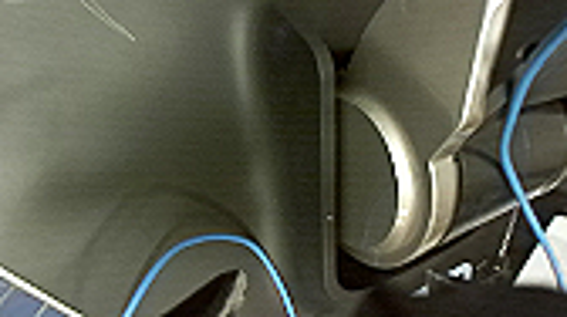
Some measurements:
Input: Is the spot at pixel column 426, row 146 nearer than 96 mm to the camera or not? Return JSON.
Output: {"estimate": false}
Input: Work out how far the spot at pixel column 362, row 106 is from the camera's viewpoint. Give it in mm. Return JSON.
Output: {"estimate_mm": 166}
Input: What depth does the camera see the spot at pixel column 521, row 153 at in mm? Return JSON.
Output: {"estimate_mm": 176}
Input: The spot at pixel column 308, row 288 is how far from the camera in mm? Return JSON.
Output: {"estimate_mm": 222}
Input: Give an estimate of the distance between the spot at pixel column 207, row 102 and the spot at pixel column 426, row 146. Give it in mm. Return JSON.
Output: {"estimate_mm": 126}
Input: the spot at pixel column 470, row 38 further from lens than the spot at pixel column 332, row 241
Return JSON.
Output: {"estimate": false}
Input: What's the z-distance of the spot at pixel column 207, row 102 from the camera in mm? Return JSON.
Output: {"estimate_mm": 186}
